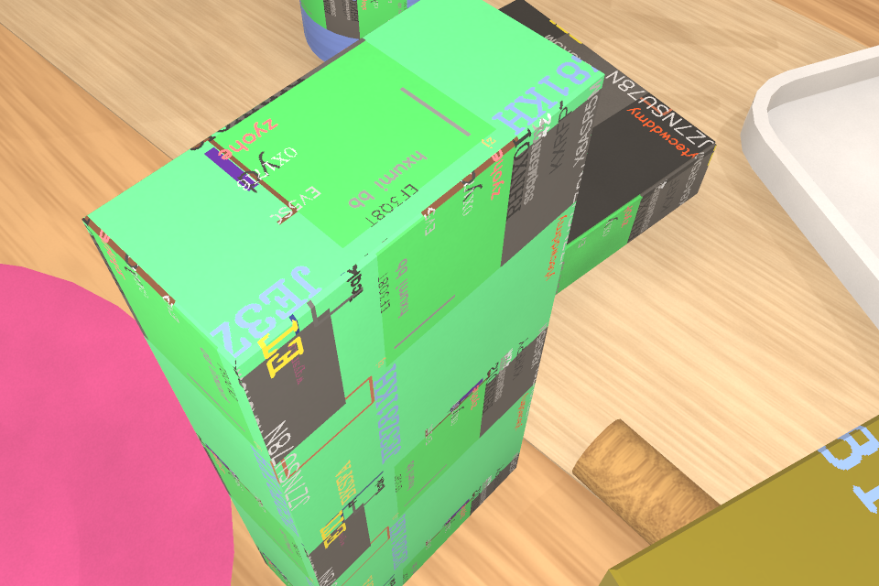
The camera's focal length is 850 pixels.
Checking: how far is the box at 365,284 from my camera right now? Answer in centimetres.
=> 13
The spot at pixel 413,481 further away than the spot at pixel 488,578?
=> Nope
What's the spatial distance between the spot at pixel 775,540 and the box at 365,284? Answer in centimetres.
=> 7
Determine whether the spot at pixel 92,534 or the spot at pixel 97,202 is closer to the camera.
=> spot at pixel 92,534
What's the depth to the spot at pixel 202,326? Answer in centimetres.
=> 12
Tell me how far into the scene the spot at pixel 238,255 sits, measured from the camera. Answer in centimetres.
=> 13
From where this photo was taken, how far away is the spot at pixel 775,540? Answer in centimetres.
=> 13
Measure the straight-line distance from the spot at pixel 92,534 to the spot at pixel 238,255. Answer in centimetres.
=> 20
